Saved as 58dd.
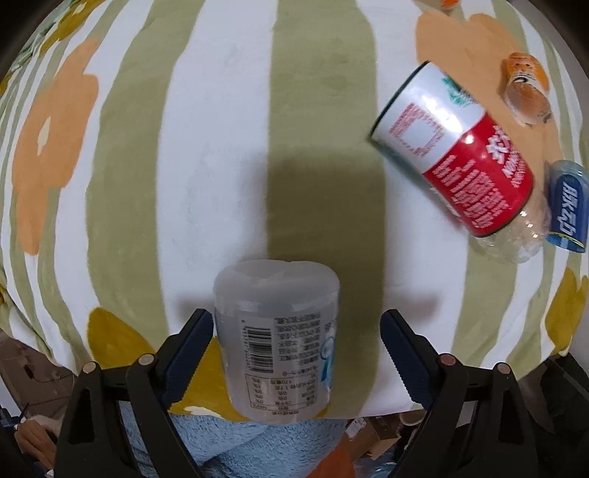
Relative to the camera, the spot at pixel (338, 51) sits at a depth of 12 centimetres.
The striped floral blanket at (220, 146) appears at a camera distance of 13 centimetres.
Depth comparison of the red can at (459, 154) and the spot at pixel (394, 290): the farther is the spot at pixel (394, 290).
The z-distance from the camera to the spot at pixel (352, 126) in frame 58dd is 13 centimetres.
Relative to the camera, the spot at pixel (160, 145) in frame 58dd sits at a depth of 13 centimetres.
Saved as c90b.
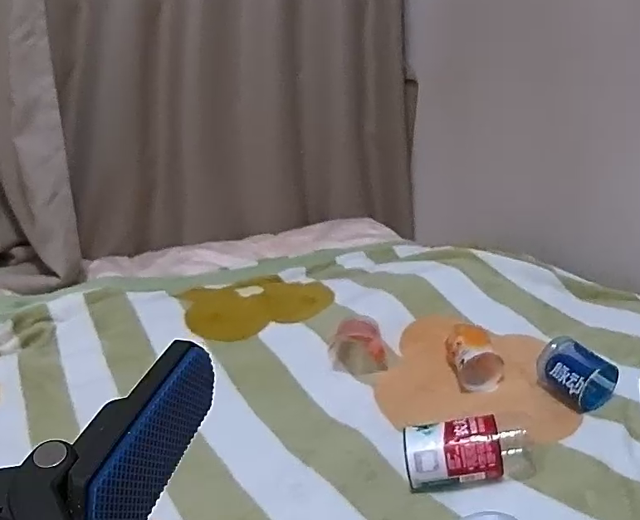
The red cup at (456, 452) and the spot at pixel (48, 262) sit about 77 centimetres from each other.
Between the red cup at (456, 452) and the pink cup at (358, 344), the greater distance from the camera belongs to the pink cup.
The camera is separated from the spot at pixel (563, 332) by 66 centimetres.
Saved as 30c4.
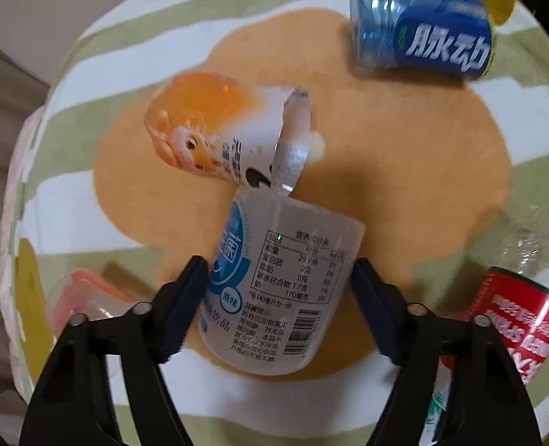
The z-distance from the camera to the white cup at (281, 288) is 9 centimetres.
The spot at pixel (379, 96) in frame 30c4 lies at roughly 12 centimetres from the camera.
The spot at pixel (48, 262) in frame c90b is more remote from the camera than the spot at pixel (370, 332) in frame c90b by 18 centimetres.
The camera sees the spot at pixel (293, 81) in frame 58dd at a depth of 12 centimetres.
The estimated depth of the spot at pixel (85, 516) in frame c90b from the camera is 7 centimetres.
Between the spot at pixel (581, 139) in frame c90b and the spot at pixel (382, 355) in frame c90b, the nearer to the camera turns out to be the spot at pixel (382, 355) in frame c90b.
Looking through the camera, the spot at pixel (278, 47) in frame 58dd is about 12 centimetres away.
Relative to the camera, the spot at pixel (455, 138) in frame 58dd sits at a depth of 8 centimetres.
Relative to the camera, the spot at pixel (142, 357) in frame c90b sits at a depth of 71 centimetres.
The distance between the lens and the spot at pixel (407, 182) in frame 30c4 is 12 centimetres.
